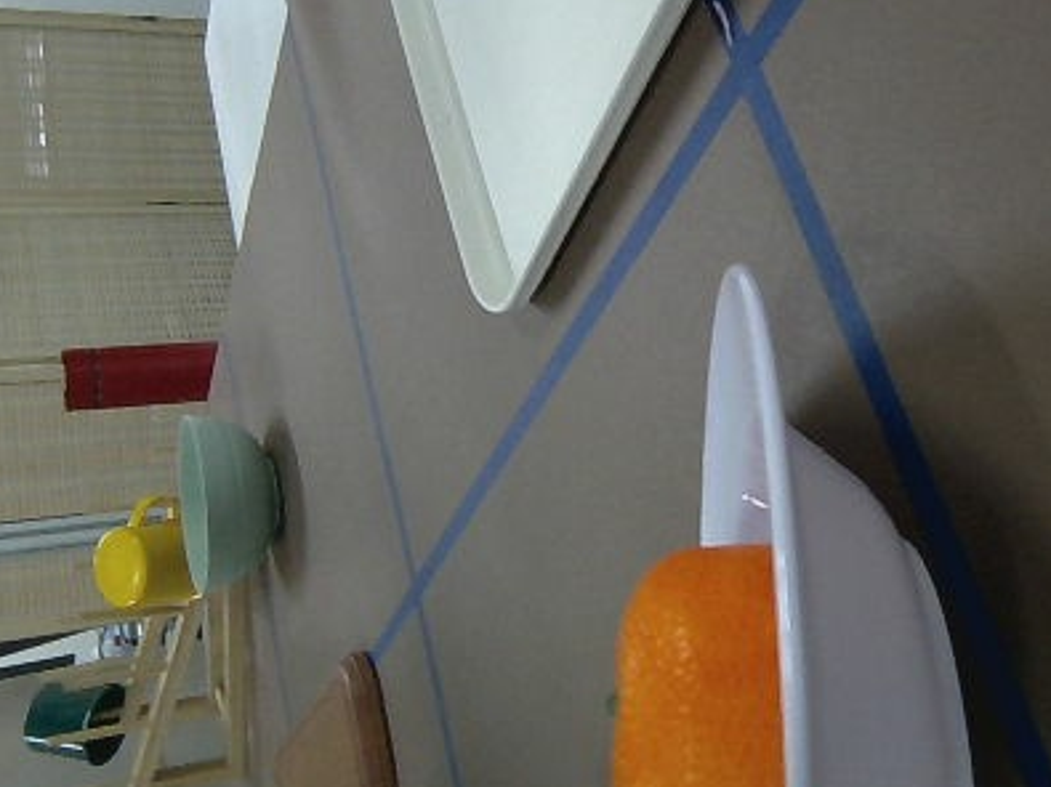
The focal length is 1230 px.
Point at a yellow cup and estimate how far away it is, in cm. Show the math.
Position in the image: (142, 570)
Edges: (131, 515), (150, 606)
Size in the image = √((150 - 131)² + (606 - 515)²) = 93 px
Real size ≈ 7.7 cm
Depth = focal length · real size / size in the image = 1230 · 7.7 / 93 = 101.8 cm
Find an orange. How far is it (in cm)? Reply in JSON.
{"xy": [695, 751], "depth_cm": 21.7}
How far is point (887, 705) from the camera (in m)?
0.190
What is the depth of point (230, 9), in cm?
153.8
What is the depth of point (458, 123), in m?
0.515
